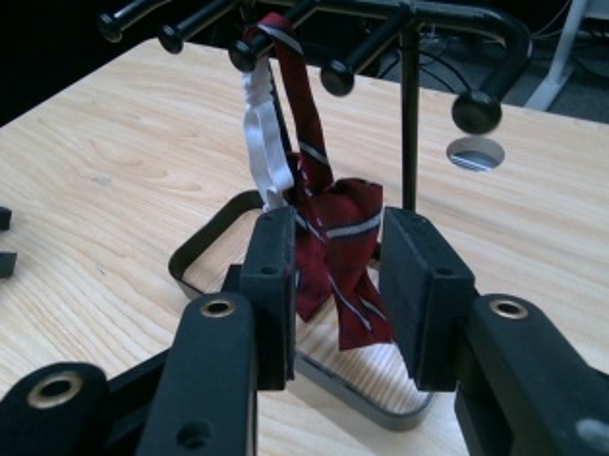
Q: Along the viewing direction, how far away is the white strap at (260,132)?
1) 1 inch
2) 2 inches
3) 4 inches
4) 8 inches
A: 4) 8 inches
Q: i need the depth for the spot at (113,165)
1) 35 inches
2) 18 inches
A: 2) 18 inches
Q: Let me know the depth of the spot at (140,145).
1) 174 inches
2) 82 inches
3) 18 inches
4) 39 inches
A: 3) 18 inches
Q: Let me check the distance from the spot at (113,165) to the white strap at (260,132).
1) 12 inches
2) 8 inches
3) 19 inches
4) 30 inches
A: 1) 12 inches
Q: What's the z-distance of the spot at (422,281) from the camera?
1) 7 inches
2) 3 inches
3) 15 inches
A: 2) 3 inches
Q: What's the camera's distance to the spot at (602,180)?
1) 19 inches
2) 28 inches
3) 13 inches
A: 3) 13 inches
Q: Checking: how far is the spot at (534,256) from my camera right now?
1) 12 inches
2) 5 inches
A: 1) 12 inches
